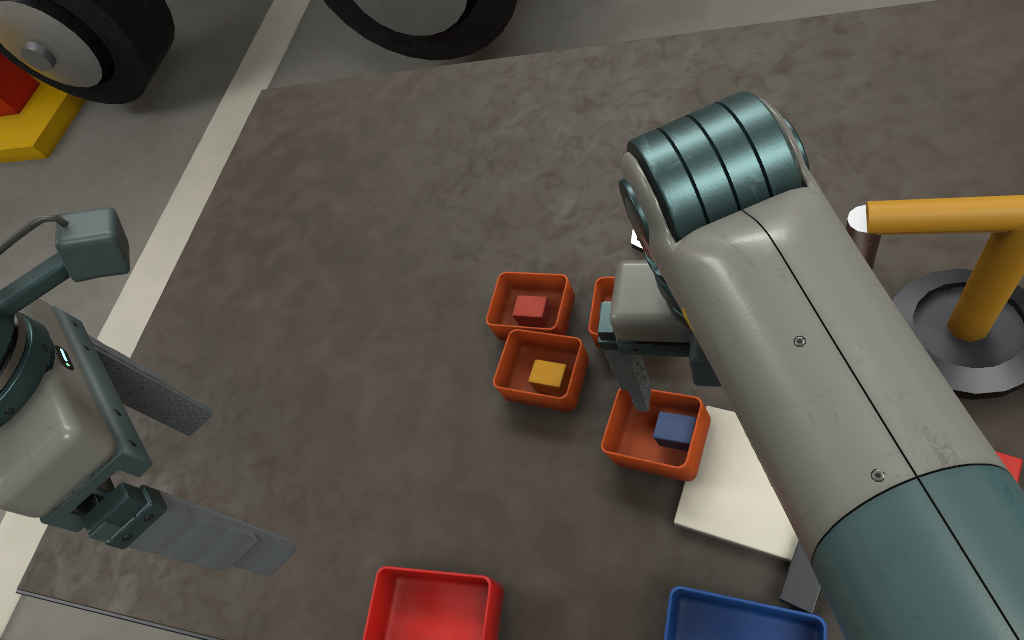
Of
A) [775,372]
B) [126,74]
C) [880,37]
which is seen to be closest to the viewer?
[775,372]

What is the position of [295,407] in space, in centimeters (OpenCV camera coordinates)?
(-29.2, 11.8, 89.4)

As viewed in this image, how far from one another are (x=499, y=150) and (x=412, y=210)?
0.530ft

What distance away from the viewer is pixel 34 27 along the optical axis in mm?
2658

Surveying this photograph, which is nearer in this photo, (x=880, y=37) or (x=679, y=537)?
(x=679, y=537)

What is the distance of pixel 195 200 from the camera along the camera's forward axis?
2.78m

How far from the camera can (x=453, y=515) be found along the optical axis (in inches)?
29.53

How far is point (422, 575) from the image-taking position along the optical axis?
2.315 ft

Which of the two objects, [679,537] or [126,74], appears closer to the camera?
[679,537]

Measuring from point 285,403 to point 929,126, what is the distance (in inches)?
35.09

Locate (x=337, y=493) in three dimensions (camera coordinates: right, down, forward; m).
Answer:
(-0.213, 0.212, 0.810)

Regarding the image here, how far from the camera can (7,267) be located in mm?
2980

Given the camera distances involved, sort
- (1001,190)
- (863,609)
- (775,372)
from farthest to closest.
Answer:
(1001,190)
(775,372)
(863,609)

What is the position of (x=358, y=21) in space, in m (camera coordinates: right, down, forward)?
(-0.562, -1.092, 2.427)

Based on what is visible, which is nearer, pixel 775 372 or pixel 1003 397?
pixel 775 372

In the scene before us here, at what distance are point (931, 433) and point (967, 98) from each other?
0.78 meters

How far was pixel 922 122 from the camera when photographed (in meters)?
0.81

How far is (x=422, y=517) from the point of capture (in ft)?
2.50

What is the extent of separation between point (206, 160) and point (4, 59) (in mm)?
1521

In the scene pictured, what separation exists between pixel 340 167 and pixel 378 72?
1914 mm

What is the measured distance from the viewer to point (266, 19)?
3.33 m

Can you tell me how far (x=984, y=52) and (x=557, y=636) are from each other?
2.840 feet

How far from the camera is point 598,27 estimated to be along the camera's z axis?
2.53 metres
